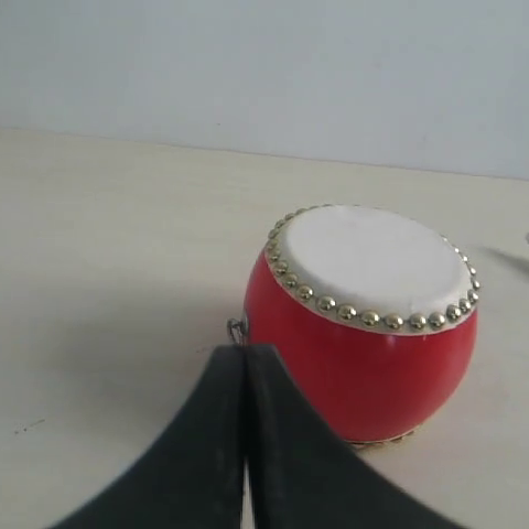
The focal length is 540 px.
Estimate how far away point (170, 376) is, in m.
0.358
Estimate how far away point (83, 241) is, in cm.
48.0
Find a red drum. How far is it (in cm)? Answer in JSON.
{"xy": [364, 298], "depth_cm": 27.8}
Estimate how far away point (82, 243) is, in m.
0.478
